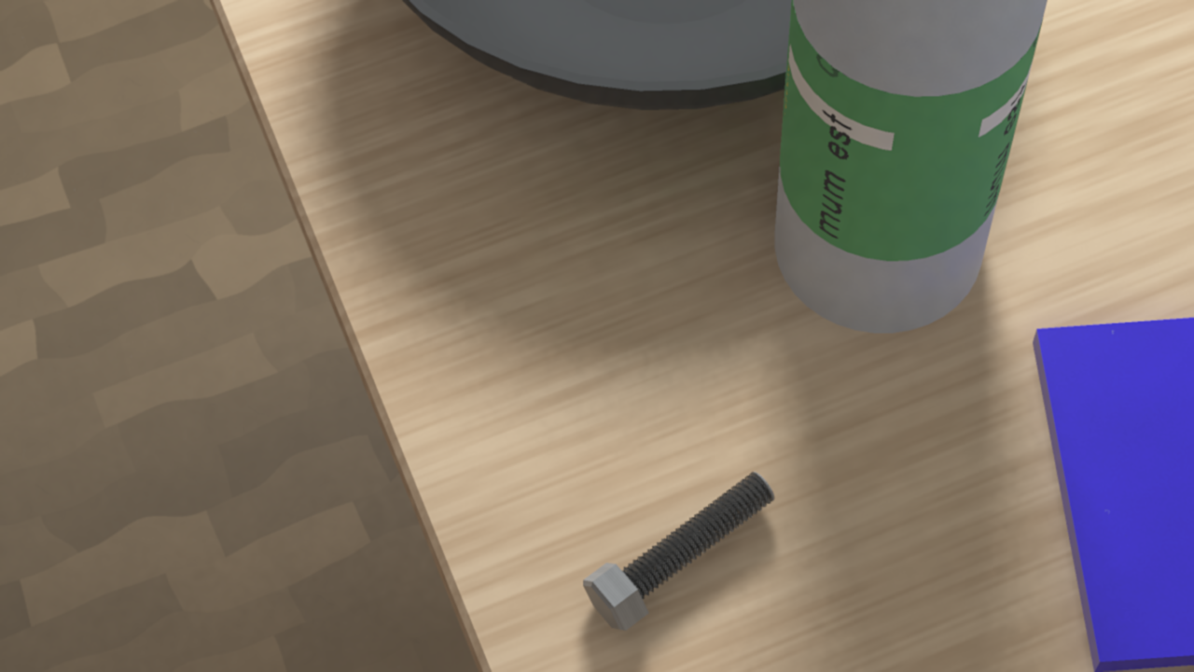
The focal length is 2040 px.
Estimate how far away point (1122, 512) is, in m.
0.538
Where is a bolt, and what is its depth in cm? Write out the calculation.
Pixel: (673, 553)
Edge pixels: (597, 610), (768, 484)
Size in pixels = sqrt((768 - 597)**2 + (610 - 484)**2) = 212 px
Actual size ~ 5.7 cm
Distance = focal length * actual size / size in pixels = 2040 * 5.7 / 212 = 54.8 cm
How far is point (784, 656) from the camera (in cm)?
53.1
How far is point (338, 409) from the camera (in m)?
1.585
